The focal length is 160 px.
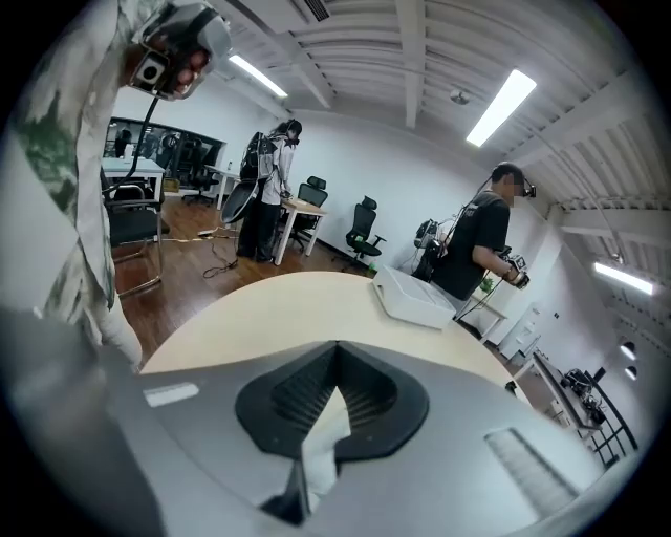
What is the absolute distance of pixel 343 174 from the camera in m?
2.76

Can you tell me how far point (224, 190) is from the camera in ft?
10.46

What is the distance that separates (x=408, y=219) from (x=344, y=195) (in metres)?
1.25

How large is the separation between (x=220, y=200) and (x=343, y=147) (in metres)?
2.59

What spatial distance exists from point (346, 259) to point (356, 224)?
73.0 centimetres

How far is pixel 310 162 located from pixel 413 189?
6.896ft

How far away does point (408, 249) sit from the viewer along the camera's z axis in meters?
2.64

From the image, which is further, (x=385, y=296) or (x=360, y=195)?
(x=360, y=195)

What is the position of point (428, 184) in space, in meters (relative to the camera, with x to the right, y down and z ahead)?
(1.503, -1.344, 2.265)

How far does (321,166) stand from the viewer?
2.87m

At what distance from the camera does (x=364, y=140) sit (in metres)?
2.46

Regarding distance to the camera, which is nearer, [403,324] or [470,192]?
[403,324]

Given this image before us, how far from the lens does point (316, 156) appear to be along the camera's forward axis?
2.86 metres

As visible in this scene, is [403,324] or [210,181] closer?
[403,324]

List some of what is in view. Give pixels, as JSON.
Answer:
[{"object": "soft limp wipe", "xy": [323, 439]}]

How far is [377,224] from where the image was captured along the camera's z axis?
2.75 m

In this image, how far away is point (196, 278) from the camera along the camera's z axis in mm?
1104

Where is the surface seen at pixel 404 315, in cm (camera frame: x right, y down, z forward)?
(18.8, 14.3, 41.9)
